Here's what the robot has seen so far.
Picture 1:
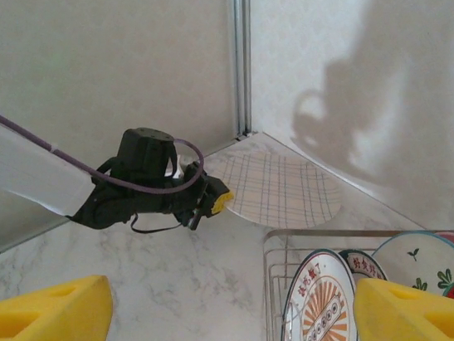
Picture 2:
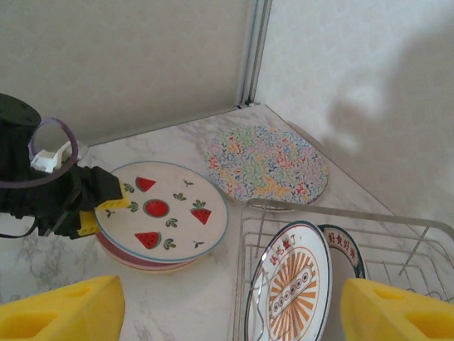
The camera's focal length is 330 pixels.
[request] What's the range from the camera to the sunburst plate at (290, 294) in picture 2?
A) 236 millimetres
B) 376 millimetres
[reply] B
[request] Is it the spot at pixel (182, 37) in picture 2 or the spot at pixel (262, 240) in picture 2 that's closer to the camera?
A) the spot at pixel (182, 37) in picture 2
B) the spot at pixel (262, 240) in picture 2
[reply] B
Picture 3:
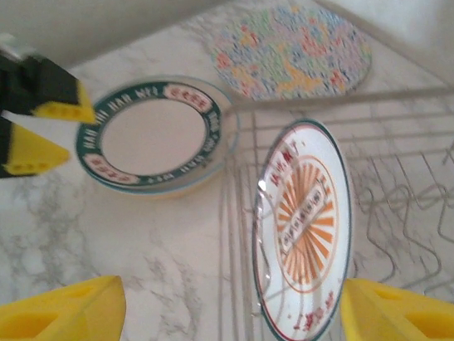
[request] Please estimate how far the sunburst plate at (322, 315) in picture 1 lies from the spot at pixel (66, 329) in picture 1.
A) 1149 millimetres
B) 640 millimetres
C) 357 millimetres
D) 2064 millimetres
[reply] C
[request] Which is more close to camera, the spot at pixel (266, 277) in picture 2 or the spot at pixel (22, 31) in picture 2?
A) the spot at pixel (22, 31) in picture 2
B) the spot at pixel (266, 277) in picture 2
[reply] B
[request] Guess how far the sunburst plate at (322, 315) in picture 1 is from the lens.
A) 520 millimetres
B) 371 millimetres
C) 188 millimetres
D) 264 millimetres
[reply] B
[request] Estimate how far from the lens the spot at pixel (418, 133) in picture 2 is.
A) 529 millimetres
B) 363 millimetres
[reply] A
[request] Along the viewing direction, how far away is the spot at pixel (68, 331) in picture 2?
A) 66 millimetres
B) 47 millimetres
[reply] A
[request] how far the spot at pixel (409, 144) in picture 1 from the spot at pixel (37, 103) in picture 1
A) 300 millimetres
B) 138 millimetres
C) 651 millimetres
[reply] C
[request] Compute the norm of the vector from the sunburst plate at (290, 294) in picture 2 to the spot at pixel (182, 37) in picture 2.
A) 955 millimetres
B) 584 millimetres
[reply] B
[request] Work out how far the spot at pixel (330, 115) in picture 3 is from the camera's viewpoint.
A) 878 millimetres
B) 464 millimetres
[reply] B
